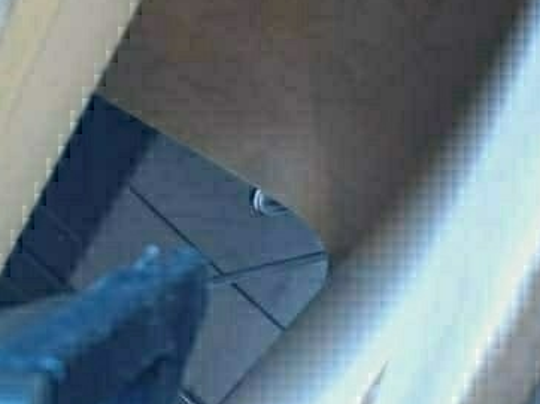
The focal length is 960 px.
Query: What's the as-the-crow-flies distance from the point at x=203, y=354 to the point at x=137, y=224?
1) 1.5 inches
2) 3.3 inches
3) 15.2 inches
4) 7.0 inches
Result: 4)
Query: What depth would a depth sensor at the camera report for the point at x=309, y=276?
1) 11.9 inches
2) 78.5 inches
3) 22.4 inches
4) 41.9 inches
Result: 4)
Query: Along the viewing direction, how far away is the point at x=269, y=270?
1) 26.2 inches
2) 42.5 inches
Result: 2)
Query: What's the depth of the point at x=205, y=207 in this frame?
1) 43.3 inches
2) 84.0 inches
Result: 1)
Query: Calculate the distance from the point at x=103, y=233 to the point at x=205, y=207.
1) 9.9 inches
2) 4.2 inches
3) 6.4 inches
Result: 3)
Query: Depth reading at the point at x=103, y=233?
1) 23.9 inches
2) 47.0 inches
3) 12.2 inches
Result: 2)
Query: what's the real distance the point at x=269, y=270 to the point at x=309, y=276
1) 3.4 inches
2) 6.1 inches
3) 1.9 inches
4) 11.0 inches
Result: 3)
Query: How far does the camera sit from the point at x=203, y=354?
1) 17.8 inches
2) 28.9 inches
3) 46.9 inches
Result: 3)
